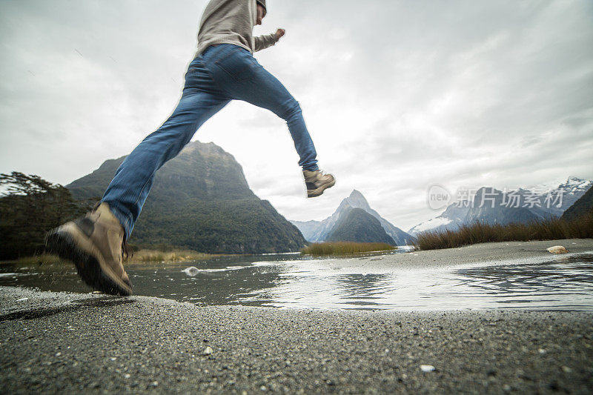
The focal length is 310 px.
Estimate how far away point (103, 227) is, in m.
0.864
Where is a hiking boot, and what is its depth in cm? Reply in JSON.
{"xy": [94, 250], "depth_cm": 84.1}
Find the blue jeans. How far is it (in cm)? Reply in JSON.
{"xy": [193, 112], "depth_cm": 110.5}
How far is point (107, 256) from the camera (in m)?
0.869
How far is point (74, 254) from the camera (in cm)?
82.2
